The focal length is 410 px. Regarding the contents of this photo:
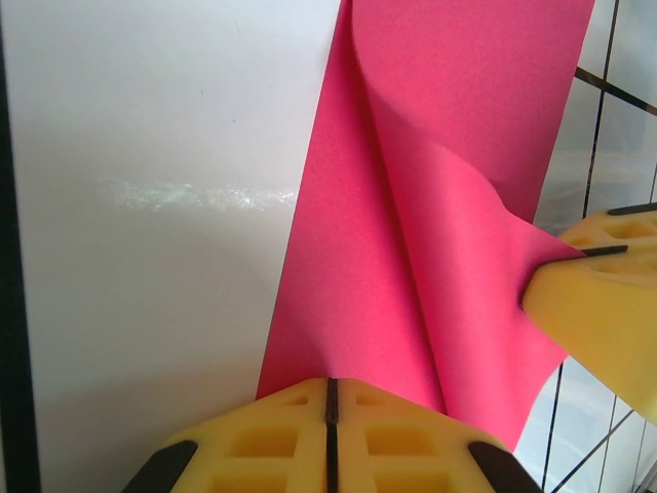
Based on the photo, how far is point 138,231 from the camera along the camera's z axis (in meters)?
0.064

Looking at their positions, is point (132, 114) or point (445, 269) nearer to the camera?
point (132, 114)

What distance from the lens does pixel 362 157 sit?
9.0 centimetres

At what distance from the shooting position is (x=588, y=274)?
0.096m

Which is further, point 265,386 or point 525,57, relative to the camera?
point 525,57

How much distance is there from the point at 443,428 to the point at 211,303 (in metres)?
0.045

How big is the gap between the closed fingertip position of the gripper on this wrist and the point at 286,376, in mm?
14

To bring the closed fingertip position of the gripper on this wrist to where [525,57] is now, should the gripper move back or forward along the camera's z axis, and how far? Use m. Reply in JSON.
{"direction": "forward", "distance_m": 0.032}

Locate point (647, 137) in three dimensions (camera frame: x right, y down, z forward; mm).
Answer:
(171, -60, 214)

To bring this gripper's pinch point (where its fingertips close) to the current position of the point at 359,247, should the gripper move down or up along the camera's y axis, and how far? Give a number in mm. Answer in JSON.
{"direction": "up", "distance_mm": 35}

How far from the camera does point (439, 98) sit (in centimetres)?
10.4

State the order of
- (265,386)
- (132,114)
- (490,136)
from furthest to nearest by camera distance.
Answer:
1. (490,136)
2. (265,386)
3. (132,114)

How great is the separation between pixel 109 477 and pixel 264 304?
0.127ft

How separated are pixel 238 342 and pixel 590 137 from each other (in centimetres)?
16.9

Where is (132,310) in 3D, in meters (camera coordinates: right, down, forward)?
(-0.031, 0.010, 0.065)

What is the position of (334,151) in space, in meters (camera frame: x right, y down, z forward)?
(0.002, -0.020, 0.085)

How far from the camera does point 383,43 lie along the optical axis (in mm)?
89

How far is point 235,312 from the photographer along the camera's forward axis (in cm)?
7.7

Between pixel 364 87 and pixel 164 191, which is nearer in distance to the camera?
pixel 164 191

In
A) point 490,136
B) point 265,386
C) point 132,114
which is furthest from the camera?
point 490,136

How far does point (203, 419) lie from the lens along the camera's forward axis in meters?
0.076

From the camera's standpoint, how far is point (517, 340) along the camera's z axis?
0.113 m

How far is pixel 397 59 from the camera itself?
3.64 inches

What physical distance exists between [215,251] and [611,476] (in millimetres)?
349

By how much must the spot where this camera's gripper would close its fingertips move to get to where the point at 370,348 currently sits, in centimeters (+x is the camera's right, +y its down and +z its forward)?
(0.9, -0.9, 0.8)

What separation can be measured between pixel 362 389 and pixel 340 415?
0.040 feet

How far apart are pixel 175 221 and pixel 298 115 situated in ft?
0.102
